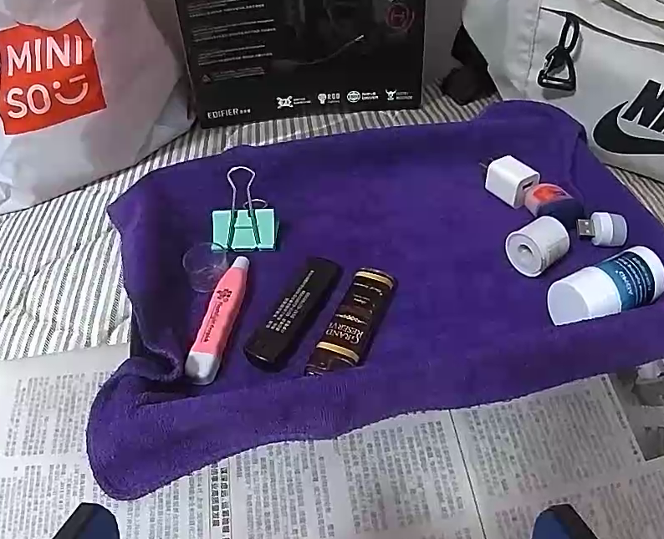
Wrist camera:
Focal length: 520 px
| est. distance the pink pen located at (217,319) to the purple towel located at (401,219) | 144 mm |
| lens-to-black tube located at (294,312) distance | 277 mm |
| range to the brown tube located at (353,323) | 270 mm |
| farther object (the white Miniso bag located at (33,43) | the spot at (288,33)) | The spot at (288,33) |
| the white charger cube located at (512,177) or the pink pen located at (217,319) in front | The pink pen |
